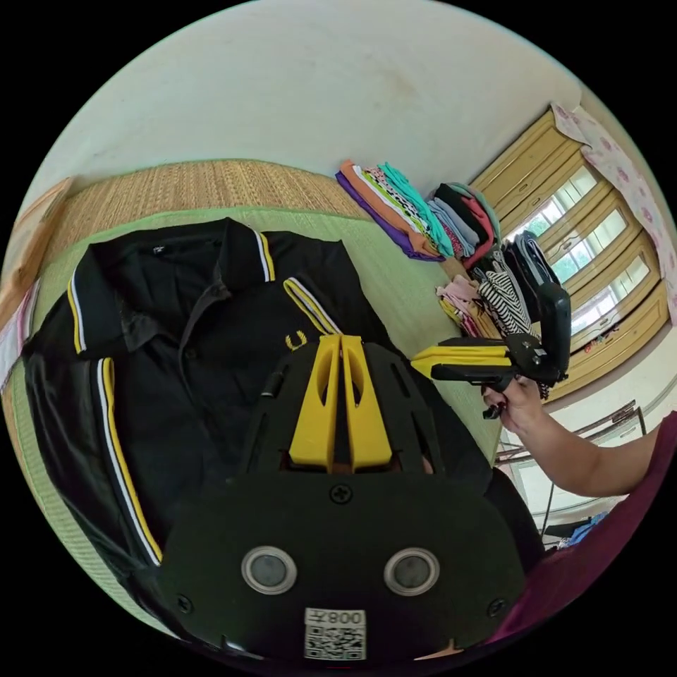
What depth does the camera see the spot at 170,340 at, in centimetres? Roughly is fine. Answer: Approx. 18 centimetres
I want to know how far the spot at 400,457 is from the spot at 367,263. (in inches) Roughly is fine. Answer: Approx. 20 inches
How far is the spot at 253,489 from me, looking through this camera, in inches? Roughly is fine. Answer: Approx. 2 inches
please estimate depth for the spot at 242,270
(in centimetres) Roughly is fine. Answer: Approx. 28 centimetres
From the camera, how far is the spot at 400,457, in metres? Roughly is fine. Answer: Approx. 0.06 metres
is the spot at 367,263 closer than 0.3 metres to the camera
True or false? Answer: False
